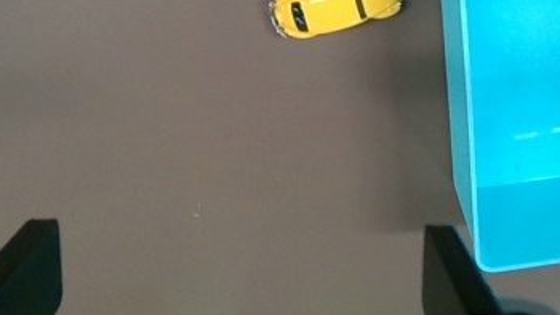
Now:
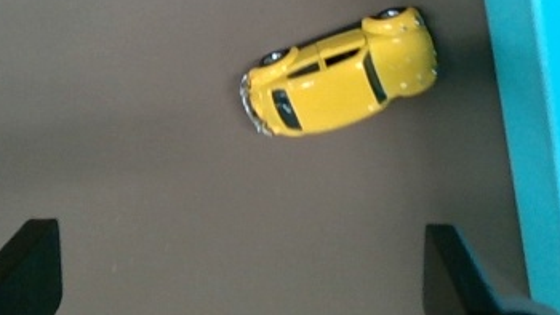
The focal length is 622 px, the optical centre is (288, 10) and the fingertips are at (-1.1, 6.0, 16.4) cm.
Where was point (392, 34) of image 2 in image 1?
out of view
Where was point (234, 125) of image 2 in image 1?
[260, 28]
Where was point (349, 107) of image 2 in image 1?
[341, 20]
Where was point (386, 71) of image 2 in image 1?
out of view
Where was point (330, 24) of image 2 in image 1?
out of view
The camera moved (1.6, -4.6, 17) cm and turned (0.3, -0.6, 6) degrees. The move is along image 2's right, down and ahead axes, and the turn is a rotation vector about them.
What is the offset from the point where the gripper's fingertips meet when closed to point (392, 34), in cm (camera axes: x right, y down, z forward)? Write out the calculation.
Same point in image 1: out of view, so can't triangulate
Estimated depth ~ 33.0 cm
Right of the camera = (x - centre x) * depth / focal length = (392 - 288) * 33.0 / 622 = 5.5 cm
Down from the camera = (y - centre y) * depth / focal length = (34 - 10) * 33.0 / 622 = 1.3 cm
From the fingertips = (right, down, depth) - fingertips = (5.5, 1.3, 33.0) - (-1.1, 6.0, 16.4) = (6.6, -4.7, 16.6) cm
Would the fingertips close on that exact spot? no
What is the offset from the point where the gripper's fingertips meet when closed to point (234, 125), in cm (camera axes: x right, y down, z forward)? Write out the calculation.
Same point in image 1: (260, 28)
Lens distortion: small
Without the rotation = (260, 28) rotated by (-0.3, 0.6, -6) degrees = (269, 34)
Parallax in y = 34 - 125 = -91 px
Pixels from centre = 34 - 10 = 24 px
Depth = (focal length * move down - pixels from centre * move ahead) / parallax = (622 * (-4.6) - 24 * 17) / (-91) = (-2861.2 - 408) / (-91) = -3269.2 / (-91) = 35.9 cm
Right of the camera = (x - centre x) * depth / focal length = (234 - 288) * 35.9 / 622 = -3.1 cm
Down from the camera = (y - centre y) * depth / focal length = (125 - 10) * 35.9 / 622 = 6.6 cm
From the fingertips = (right, down, depth) - fingertips = (-3.1, 6.6, 35.9) - (-1.1, 6.0, 16.4) = (-2.0, 0.6, 19.5) cm
Would the fingertips close on that exact spot? no
